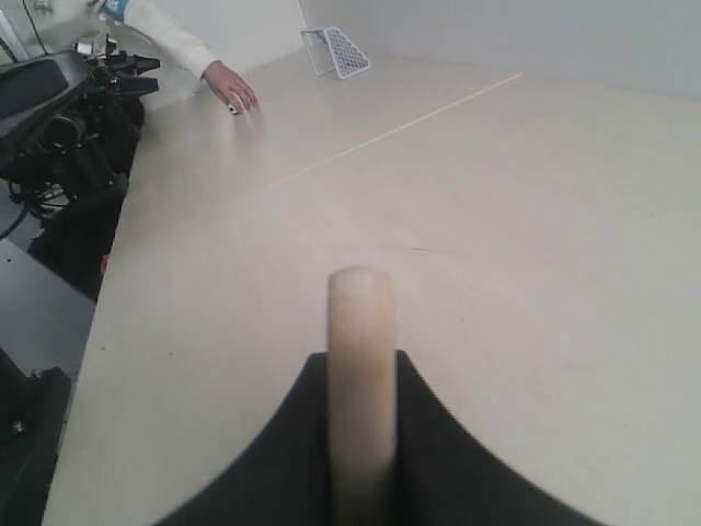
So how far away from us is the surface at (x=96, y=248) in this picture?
The depth is 128.7 centimeters.

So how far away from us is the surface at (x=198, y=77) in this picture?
The depth is 143.7 centimeters.

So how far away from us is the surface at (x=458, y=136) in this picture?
The depth is 73.7 centimeters.

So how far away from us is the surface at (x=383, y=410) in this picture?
The depth is 8.7 centimeters.

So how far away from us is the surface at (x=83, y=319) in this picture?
The depth is 132.1 centimeters.

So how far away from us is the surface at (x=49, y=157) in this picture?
The depth is 106.6 centimeters.

